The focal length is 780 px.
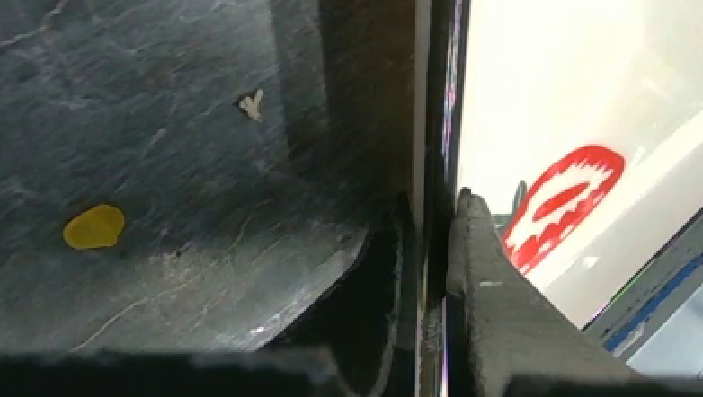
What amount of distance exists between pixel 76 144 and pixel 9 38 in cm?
1.7

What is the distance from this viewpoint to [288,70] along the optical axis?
0.107m

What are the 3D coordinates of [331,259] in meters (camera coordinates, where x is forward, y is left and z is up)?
(0.149, 0.003, -0.011)

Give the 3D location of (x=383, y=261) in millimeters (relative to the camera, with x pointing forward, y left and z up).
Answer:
(108, -5, -8)

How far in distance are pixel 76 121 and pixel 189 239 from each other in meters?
0.032

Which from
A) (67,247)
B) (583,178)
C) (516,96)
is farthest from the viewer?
(583,178)

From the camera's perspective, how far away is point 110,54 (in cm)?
8.7

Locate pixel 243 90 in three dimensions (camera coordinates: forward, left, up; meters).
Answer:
(0.104, 0.014, 0.014)

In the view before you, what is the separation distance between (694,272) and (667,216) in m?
0.122

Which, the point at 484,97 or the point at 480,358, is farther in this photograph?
the point at 484,97

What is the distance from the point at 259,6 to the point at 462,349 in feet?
0.157

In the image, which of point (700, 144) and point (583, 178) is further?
point (700, 144)

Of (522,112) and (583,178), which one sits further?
(583,178)

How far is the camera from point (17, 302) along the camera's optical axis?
103mm

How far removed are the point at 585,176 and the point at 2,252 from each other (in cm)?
14.8

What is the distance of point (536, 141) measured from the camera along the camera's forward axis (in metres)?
0.166

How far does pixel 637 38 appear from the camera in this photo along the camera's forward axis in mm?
170

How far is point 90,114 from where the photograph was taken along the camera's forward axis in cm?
9.1

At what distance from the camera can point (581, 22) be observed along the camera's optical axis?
0.148 meters

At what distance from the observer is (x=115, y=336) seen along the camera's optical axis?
120 millimetres

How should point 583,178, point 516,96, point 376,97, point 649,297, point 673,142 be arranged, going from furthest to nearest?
1. point 649,297
2. point 673,142
3. point 583,178
4. point 516,96
5. point 376,97

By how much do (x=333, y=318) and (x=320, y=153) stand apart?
1.62 inches

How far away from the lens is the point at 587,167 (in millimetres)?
200
